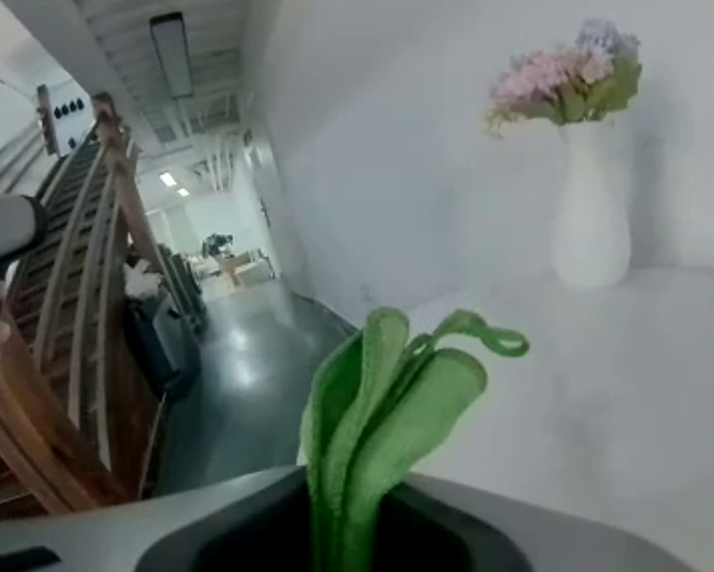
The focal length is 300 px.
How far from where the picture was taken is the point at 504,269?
74.7 cm

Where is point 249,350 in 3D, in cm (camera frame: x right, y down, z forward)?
(-85.6, 50.3, 228.6)

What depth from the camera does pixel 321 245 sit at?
2.155 metres

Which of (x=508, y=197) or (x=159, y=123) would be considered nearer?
(x=508, y=197)

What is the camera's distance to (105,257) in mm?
1623

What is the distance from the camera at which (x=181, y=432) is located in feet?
4.705

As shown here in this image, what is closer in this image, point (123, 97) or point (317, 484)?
point (317, 484)

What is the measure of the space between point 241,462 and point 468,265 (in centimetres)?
123.9

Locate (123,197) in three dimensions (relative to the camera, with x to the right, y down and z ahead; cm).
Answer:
(-189.5, -77.1, 208.4)

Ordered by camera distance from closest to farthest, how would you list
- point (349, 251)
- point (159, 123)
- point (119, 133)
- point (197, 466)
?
point (197, 466) < point (349, 251) < point (119, 133) < point (159, 123)

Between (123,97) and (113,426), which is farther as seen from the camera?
(123,97)

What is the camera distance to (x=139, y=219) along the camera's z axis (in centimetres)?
216.7

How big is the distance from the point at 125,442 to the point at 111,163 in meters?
2.174

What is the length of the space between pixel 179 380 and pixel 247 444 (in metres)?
0.860

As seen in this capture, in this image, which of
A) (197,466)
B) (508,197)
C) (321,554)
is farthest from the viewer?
(197,466)

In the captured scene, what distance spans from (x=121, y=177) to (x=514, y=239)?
278.9 cm

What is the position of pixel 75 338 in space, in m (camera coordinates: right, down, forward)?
(-1.066, 0.170, 0.875)

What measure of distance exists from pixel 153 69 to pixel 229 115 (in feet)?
4.550

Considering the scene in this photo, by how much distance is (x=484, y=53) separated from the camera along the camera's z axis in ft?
1.874

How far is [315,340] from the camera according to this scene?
220.6 centimetres

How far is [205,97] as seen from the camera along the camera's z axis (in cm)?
286.6

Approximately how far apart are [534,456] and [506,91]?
0.379m

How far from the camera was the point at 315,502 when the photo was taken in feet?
0.255
